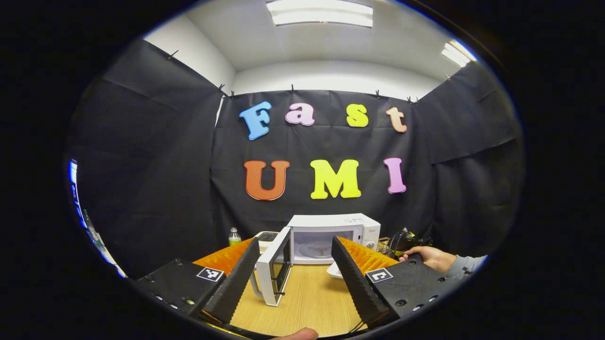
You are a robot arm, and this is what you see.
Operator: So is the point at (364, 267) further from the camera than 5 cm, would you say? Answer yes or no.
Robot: yes
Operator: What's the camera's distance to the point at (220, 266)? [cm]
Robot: about 7.8 cm
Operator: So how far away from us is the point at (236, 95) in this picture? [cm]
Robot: about 108.0 cm
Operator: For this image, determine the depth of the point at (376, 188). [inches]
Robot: about 36.5 in
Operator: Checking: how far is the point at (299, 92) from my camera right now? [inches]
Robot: about 43.1 in
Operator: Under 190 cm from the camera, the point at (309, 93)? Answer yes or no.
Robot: yes
